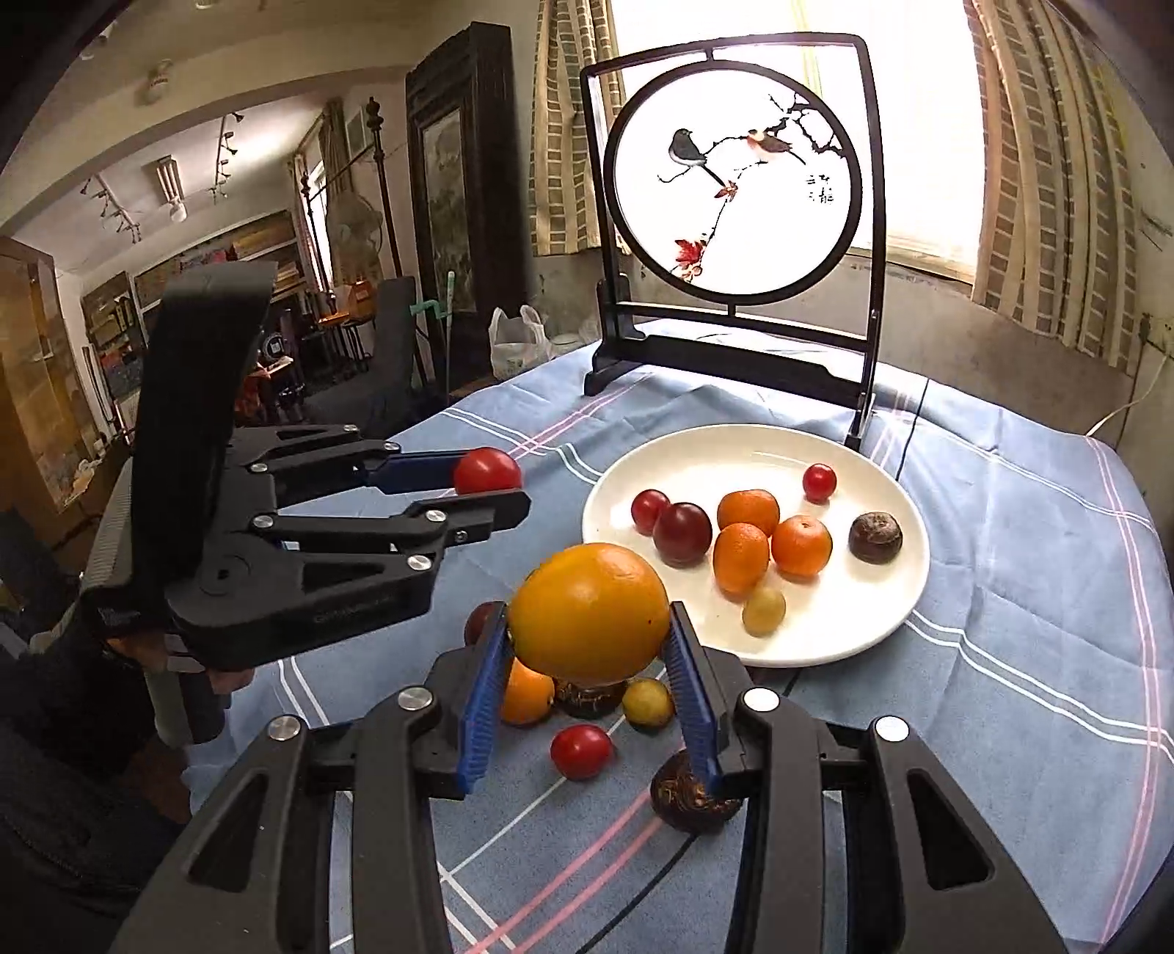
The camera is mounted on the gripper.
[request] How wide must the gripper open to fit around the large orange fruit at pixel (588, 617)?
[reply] 0.040 m.
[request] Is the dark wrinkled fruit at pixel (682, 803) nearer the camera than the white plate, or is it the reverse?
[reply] The dark wrinkled fruit.
